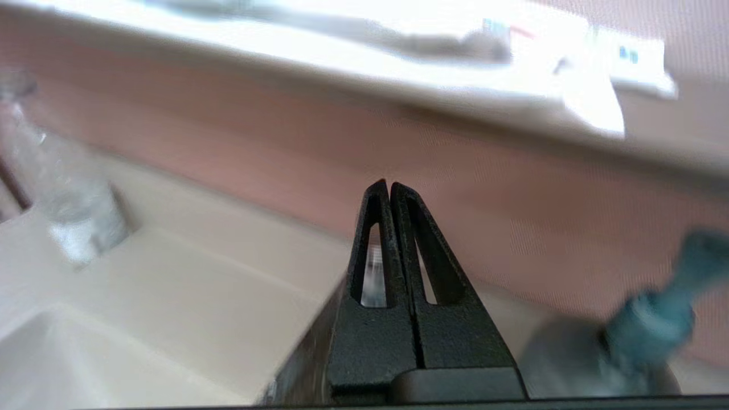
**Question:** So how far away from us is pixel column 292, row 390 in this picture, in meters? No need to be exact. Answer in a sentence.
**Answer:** Pixel column 292, row 390 lies at roughly 0.18 meters from the camera.

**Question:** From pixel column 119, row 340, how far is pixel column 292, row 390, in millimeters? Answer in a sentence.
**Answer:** Measured point to point, pixel column 119, row 340 and pixel column 292, row 390 are 234 millimeters apart.

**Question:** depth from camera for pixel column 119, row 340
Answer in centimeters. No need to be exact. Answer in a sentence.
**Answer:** The depth of pixel column 119, row 340 is 32 centimeters.

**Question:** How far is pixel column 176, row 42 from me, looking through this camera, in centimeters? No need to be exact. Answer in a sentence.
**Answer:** Pixel column 176, row 42 lies at roughly 29 centimeters from the camera.

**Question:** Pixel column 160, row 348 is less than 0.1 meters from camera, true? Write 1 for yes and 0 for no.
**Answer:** 0

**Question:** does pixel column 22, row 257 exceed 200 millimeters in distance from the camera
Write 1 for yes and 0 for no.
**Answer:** 1

